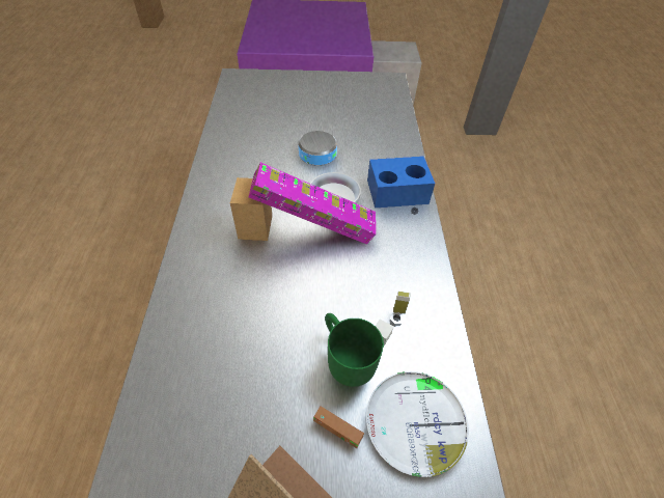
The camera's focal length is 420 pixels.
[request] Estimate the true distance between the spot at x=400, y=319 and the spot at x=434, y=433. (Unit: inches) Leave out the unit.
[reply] 6.8
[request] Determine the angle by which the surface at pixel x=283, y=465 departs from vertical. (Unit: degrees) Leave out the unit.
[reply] 90
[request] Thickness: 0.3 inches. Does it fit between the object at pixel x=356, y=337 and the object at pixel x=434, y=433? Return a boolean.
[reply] true
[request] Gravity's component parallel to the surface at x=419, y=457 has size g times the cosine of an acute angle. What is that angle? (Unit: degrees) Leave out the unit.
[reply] 90
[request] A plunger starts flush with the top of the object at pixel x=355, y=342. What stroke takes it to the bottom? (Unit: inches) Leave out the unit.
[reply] 2.3
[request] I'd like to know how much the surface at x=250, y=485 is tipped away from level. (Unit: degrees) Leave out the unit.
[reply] 53
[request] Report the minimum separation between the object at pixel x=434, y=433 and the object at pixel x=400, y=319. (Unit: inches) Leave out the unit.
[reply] 3.1
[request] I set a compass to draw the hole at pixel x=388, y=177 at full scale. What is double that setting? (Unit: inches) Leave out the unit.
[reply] 1.5
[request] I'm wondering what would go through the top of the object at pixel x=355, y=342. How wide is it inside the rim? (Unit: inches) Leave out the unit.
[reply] 2.9
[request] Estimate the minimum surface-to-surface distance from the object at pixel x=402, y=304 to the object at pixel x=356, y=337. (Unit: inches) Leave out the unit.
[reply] 2.9
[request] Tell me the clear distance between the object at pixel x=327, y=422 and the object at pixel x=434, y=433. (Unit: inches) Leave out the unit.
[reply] 0.3
